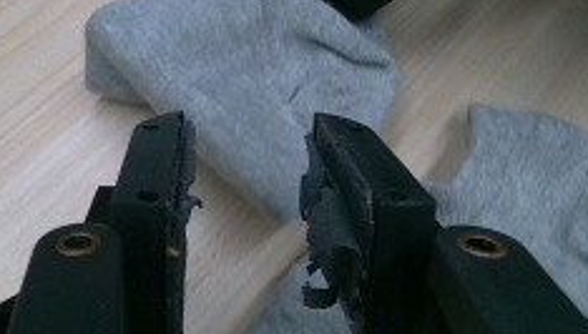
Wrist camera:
> Which one is more distant from the lens: the spot at pixel (564,28) or the spot at pixel (435,317)? Return JSON.
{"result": "spot at pixel (564,28)"}
> Give me the depth of the spot at pixel (209,184). Measure in cm. Return JSON.
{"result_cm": 15.5}
> Of the spot at pixel (300,244) and the spot at pixel (56,59), which has the smaller depth? Return JSON.
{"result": "spot at pixel (300,244)"}
> depth from camera for the spot at pixel (443,146)
Measure in cm. Return JSON.
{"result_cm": 16.9}
> Distance, the spot at pixel (209,184) to the spot at pixel (56,59) in cm? Return JSON.
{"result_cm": 7.1}
> Find out if the spot at pixel (81,79) is farther than 27 cm from the camera
Return JSON.
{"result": false}
> What is the distance between the spot at pixel (435,317) and the spot at pixel (564,28), measured point to point in cm? Return JSON.
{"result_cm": 15.7}
